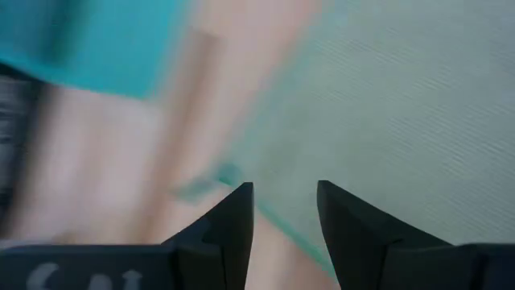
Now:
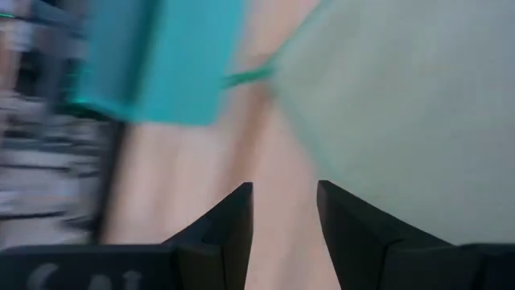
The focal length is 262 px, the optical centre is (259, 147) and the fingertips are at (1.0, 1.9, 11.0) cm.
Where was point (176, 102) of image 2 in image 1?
[110, 67]
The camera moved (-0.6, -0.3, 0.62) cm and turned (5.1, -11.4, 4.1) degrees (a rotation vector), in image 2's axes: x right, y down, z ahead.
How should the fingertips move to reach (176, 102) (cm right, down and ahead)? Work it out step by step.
Match in image 1: (110, 67)
Lens distortion: small
Without the rotation = (110, 67) rotated by (-5.1, 11.4, -4.1) degrees = (171, 105)
Shift in x = 171 - 176 = -5 px, too small to triangulate
Depth ≈ 20.1 cm
Right of the camera = (x - centre x) · depth / focal length = (176 - 259) · 20.1 / 262 = -6.4 cm
Down from the camera = (y - centre y) · depth / focal length = (102 - 147) · 20.1 / 262 = -3.5 cm
Offset = (right, down, depth) - fingertips = (-6.4, -3.5, 20.1) - (1.0, 1.9, 11.0) = (-7.4, -5.4, 9.1) cm
Between the fingers? no
